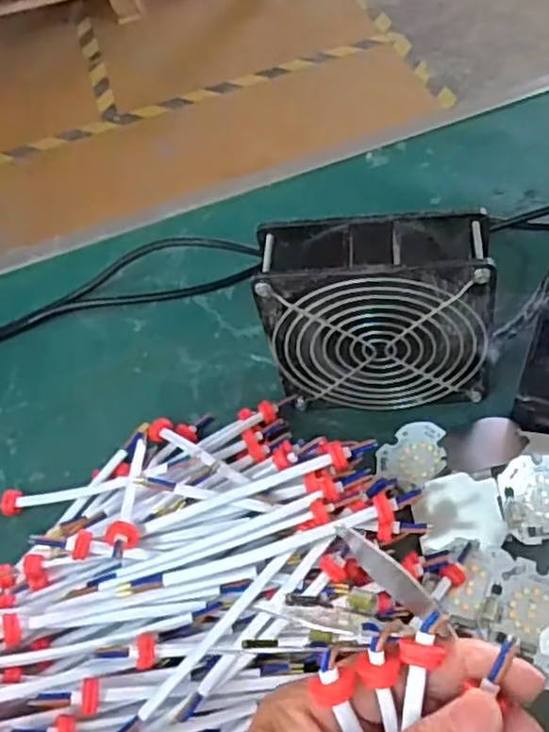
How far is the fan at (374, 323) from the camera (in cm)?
39.1
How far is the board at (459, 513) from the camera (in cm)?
38.2
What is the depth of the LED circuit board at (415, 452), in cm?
40.7
